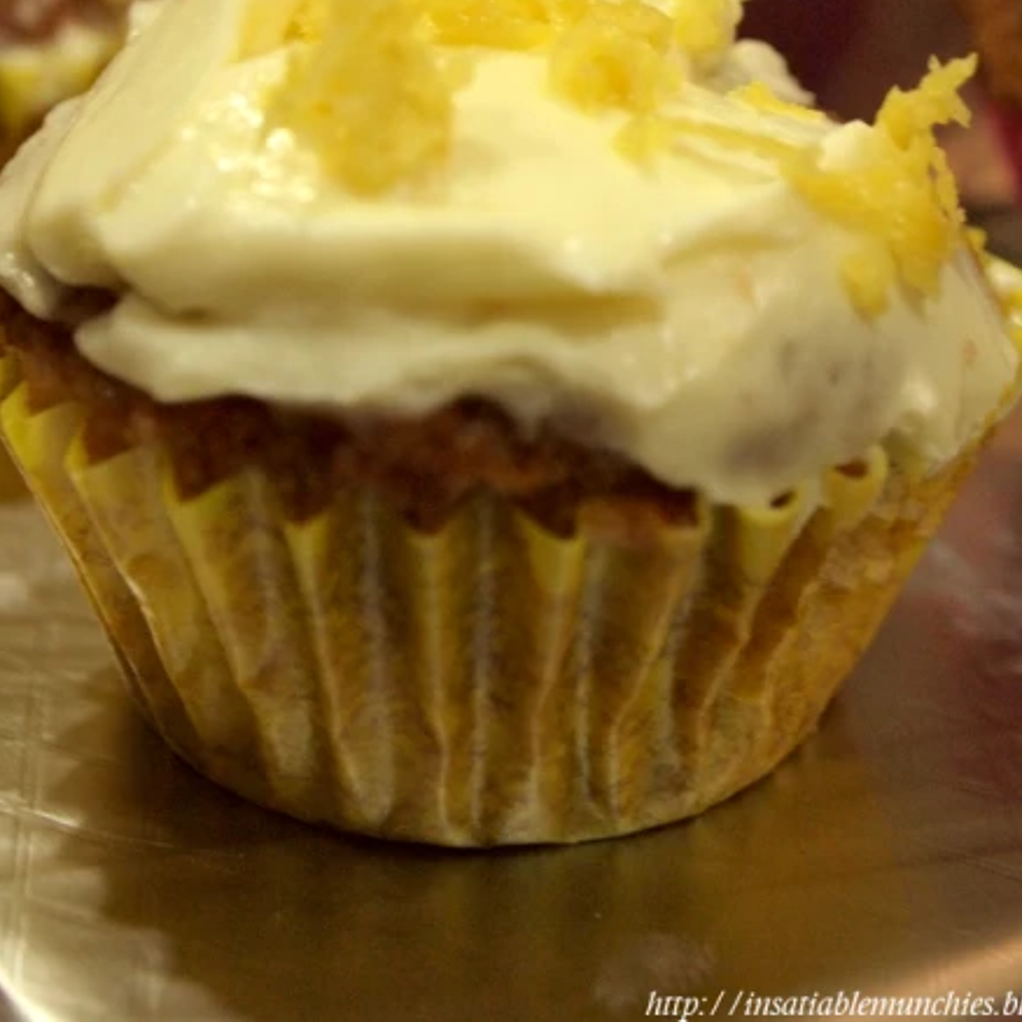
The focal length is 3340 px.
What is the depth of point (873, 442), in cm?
20.9
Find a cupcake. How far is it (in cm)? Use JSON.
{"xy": [486, 374], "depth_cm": 20.0}
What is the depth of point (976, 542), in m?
0.26
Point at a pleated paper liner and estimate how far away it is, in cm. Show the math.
Pixel: (465, 628)
Edges: (87, 586), (843, 670)
Size in pixels = √((843 - 87)² + (670 - 586)²) = 761 px
Real size ≈ 5.0 cm
Distance = focal length × real size / size in pixels = 3340 × 5.0 / 761 = 21.9 cm
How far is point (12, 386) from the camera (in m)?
0.22
